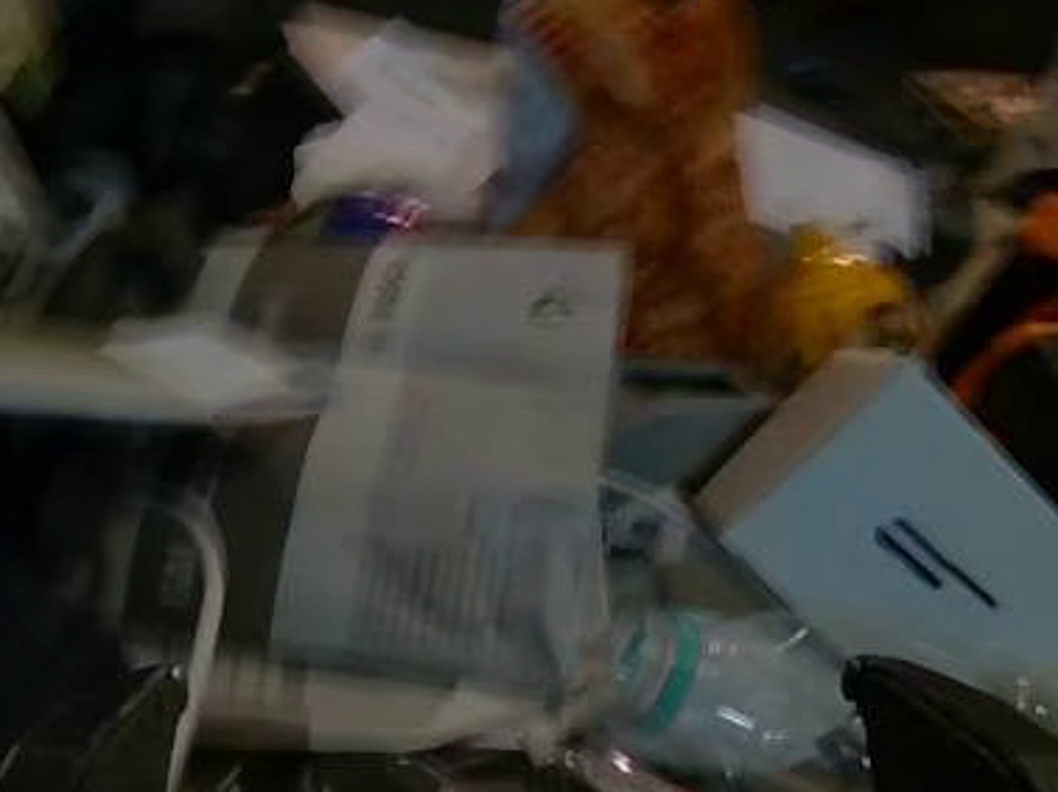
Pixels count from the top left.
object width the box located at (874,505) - 2.5 inches.
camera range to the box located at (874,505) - 11.2 inches.
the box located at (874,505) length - 3.6 inches.
